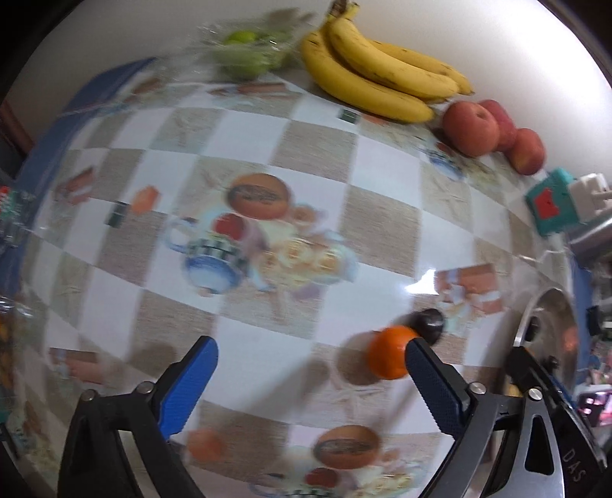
Is the bench at pixel (306,161) at a shallower depth than the dark cherry at pixel (428,324)? (Y/N) -> N
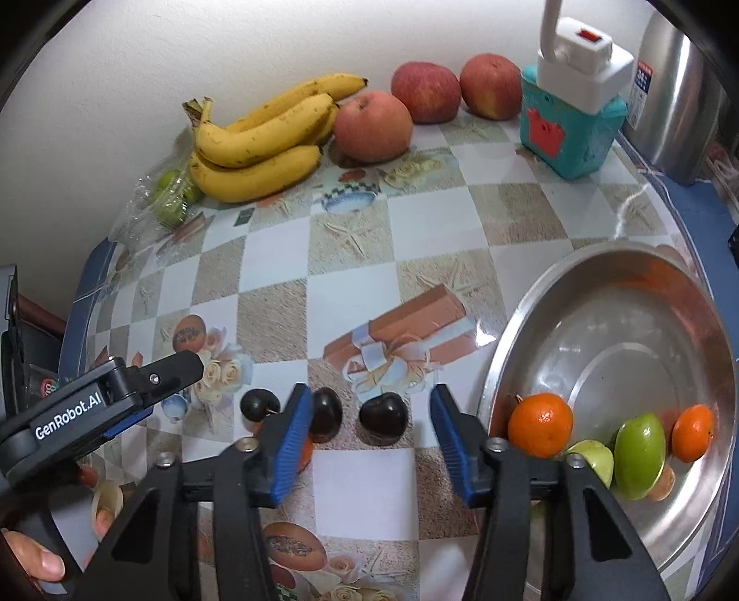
Is the plum at pixel (383,416) at a shallower depth than the point at (343,373)? (Y/N) -> Y
